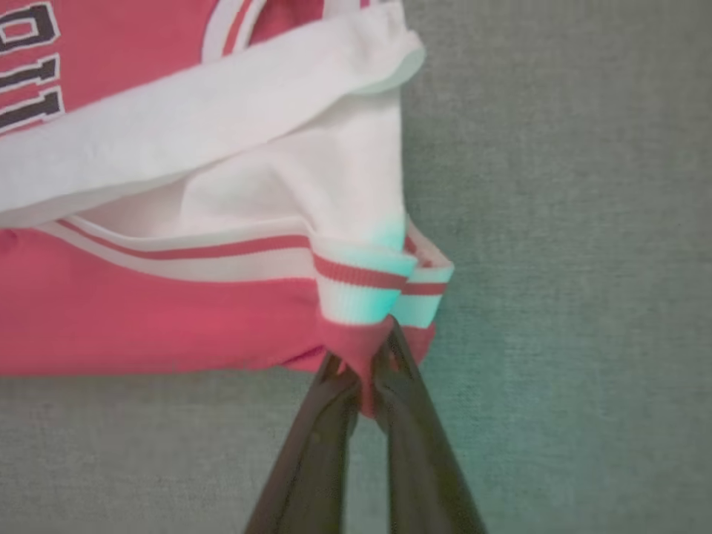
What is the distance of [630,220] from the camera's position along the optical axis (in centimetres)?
12.8

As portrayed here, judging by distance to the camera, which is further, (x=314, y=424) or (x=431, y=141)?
(x=431, y=141)

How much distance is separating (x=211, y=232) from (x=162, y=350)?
4.9 centimetres

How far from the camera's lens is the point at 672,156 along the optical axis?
0.128m

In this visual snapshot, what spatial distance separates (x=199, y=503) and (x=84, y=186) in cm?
13.4

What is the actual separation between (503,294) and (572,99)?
74 mm

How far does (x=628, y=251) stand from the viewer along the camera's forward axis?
0.127 m

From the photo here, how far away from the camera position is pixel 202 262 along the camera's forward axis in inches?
4.34

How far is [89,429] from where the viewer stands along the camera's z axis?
0.513ft

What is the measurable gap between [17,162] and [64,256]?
3.4cm

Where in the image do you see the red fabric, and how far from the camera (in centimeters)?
(109, 311), 12.8 centimeters

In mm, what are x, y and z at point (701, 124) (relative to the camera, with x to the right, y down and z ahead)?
(123, -51, 127)

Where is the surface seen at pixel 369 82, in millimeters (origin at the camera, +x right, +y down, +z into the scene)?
(3, -45, 93)

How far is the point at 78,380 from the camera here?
15.6 cm

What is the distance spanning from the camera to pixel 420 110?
14.0 cm

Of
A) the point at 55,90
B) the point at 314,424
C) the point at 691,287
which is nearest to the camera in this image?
the point at 314,424

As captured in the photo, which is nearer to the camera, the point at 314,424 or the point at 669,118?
the point at 314,424

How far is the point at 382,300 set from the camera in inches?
3.12
